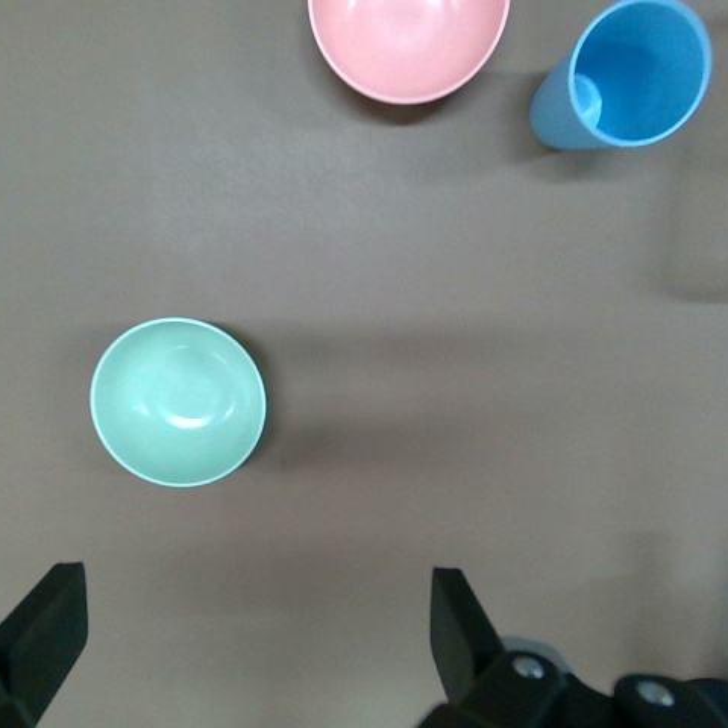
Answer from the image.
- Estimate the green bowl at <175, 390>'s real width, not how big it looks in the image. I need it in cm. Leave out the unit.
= 13.5
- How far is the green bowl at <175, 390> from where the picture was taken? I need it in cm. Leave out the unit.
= 49.5
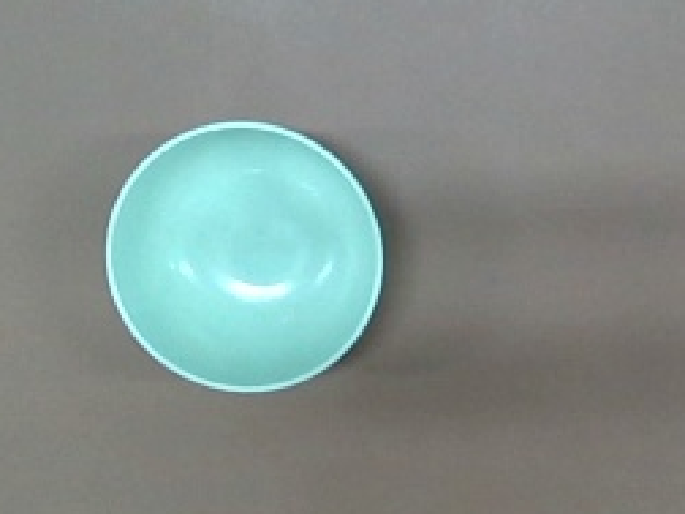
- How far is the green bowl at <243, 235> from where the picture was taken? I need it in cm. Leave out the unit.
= 55.6
